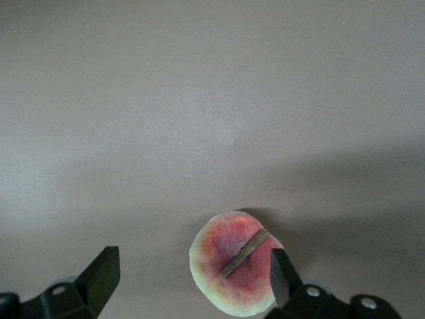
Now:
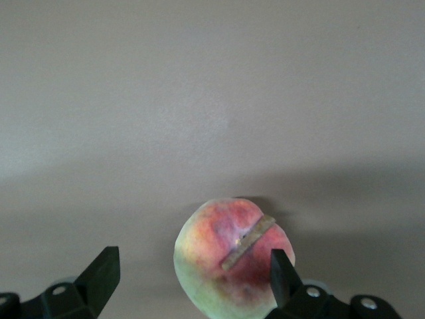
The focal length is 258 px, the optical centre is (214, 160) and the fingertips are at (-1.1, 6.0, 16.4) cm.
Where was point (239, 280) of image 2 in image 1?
[233, 286]
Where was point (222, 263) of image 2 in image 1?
[220, 272]
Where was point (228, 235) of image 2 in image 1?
[227, 249]
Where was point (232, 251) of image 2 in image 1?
[229, 262]
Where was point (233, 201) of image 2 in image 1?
[235, 216]
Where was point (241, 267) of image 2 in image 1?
[236, 275]
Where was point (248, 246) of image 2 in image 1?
[243, 258]
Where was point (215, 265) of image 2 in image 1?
[215, 273]
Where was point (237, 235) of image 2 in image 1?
[235, 248]
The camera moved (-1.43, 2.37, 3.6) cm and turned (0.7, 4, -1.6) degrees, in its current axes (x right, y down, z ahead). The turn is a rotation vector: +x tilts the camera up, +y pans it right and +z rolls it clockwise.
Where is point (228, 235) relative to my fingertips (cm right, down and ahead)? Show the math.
In image 1: (227, 249)
Lens distortion: small
Corrected for the turn = (227, 249) rotated by (-0.7, -4, 1.6) degrees = (206, 253)
Parallax in x = 206 - 228 = -22 px
Pixels from centre = 206 - 214 = -8 px
Depth = (focal length * move right - pixels from centre * move ahead) / parallax = (258 * (-1.43) - (-8) * 3.6) / (-22) = (-368.94 - (-28.8)) / (-22) = -340.14 / (-22) = 15.5 cm
Right of the camera = (x - centre x) * depth / focal length = (228 - 214) * 15.5 / 258 = 0.8 cm
Down from the camera = (y - centre y) * depth / focal length = (235 - 160) * 15.5 / 258 = 4.5 cm
From the fingertips = (right, down, depth) - fingertips = (0.8, 4.5, 15.5) - (-1.1, 6.0, 16.4) = (1.9, -1.5, -0.9) cm
Between the fingers? maybe
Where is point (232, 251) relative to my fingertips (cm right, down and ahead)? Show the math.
In image 1: (229, 262)
Lens distortion: small
Corrected for the turn = (229, 262) rotated by (-0.7, -4, 1.6) degrees = (208, 266)
Parallax in x = 208 - 232 = -24 px
Pixels from centre = 208 - 214 = -6 px
Depth = (focal length * move right - pixels from centre * move ahead) / parallax = (258 * (-1.43) - (-6) * 3.6) / (-24) = (-368.94 - (-21.6)) / (-24) = -347.34 / (-24) = 14.5 cm
Right of the camera = (x - centre x) * depth / focal length = (232 - 214) * 14.5 / 258 = 1.0 cm
Down from the camera = (y - centre y) * depth / focal length = (251 - 160) * 14.5 / 258 = 5.1 cm
From the fingertips = (right, down, depth) - fingertips = (1.0, 5.1, 14.5) - (-1.1, 6.0, 16.4) = (2.1, -0.9, -1.9) cm
Between the fingers? maybe
